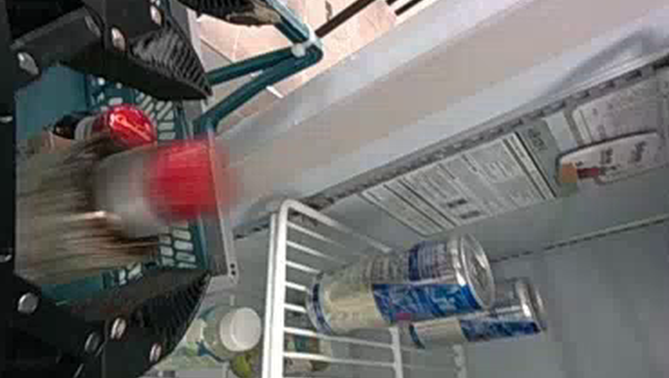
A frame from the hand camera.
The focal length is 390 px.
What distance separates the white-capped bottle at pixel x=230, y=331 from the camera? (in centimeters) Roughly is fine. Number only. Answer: 37
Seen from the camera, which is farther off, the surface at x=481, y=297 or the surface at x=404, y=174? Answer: surface at x=404, y=174
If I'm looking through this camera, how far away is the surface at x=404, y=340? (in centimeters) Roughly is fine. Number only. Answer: 41
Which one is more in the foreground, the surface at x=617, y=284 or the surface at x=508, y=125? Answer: surface at x=508, y=125
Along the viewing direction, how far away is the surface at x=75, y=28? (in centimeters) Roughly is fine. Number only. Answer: 11
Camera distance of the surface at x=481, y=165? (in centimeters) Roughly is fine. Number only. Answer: 32
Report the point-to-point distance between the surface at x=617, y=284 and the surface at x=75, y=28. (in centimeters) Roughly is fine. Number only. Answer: 54
